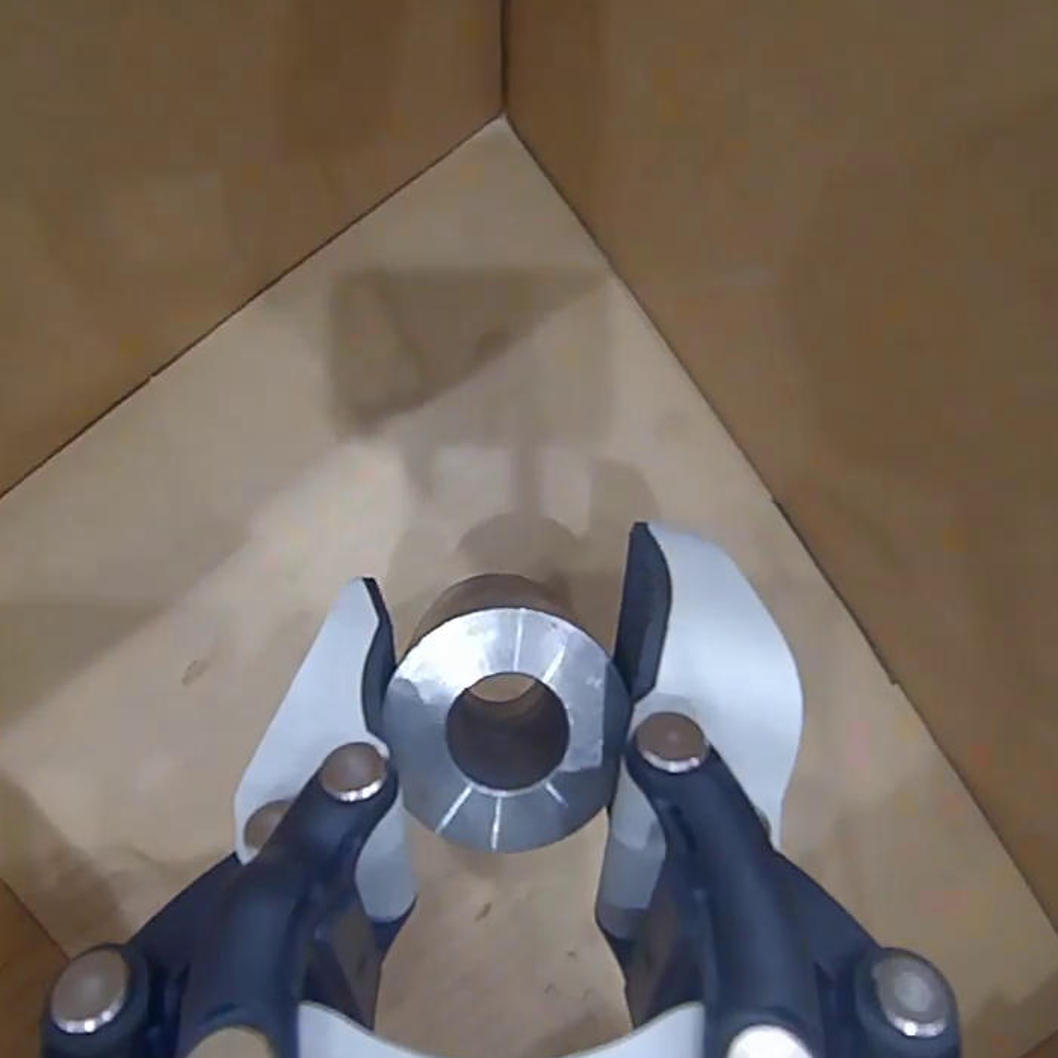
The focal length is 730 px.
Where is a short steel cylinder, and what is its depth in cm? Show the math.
Location: (507, 798)
Edge pixels: (471, 611), (545, 845)
Span in pixels = sqrt((545 - 471)^2 + (845 - 611)^2) = 245 px
Real span ≈ 3.8 cm
Distance = focal length * real span / span in pixels = 730 * 3.8 / 245 = 11.3 cm
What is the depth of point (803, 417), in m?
0.14
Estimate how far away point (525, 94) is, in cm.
14.6
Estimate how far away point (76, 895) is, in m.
0.19
